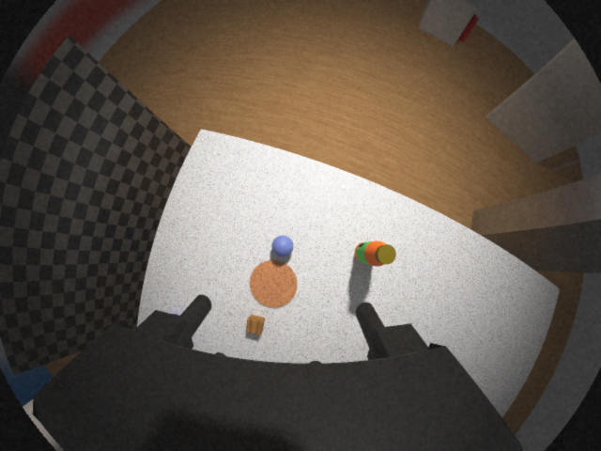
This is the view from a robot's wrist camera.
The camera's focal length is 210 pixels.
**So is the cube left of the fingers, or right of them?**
Left

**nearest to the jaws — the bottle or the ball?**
The bottle

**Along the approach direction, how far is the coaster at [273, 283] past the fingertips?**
266 mm

